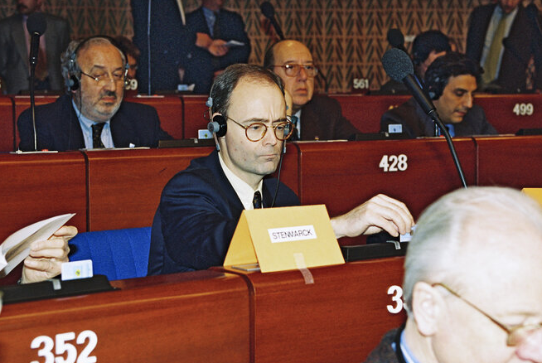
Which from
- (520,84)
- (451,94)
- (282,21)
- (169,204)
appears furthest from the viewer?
(282,21)

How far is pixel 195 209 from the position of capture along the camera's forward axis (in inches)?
87.4

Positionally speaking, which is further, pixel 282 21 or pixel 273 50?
pixel 282 21

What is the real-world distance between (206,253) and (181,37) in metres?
4.25

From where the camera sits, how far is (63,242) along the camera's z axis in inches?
72.8

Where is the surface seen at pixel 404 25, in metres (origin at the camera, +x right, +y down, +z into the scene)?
(1.73, -2.04, 10.46)

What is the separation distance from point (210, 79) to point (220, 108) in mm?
4487

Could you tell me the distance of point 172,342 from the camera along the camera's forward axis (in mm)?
1356

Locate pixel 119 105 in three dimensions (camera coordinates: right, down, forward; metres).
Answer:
(-0.80, -0.40, 4.24)

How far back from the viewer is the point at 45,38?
771 cm

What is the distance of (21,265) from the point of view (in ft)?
7.92

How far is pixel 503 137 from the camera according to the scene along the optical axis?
3708 millimetres

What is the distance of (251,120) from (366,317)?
0.89 metres

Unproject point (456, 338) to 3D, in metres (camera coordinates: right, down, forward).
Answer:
(0.26, 0.22, 1.10)

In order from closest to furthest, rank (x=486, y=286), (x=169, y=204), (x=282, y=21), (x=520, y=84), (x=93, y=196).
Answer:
(x=486, y=286) → (x=169, y=204) → (x=93, y=196) → (x=520, y=84) → (x=282, y=21)

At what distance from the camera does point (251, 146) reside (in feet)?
7.56

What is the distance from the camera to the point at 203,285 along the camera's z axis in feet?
4.68

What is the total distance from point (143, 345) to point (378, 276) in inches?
20.3

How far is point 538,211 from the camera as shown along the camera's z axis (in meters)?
1.16

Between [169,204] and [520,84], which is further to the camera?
[520,84]

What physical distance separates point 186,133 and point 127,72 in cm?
72

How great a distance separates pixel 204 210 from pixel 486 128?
3264 millimetres
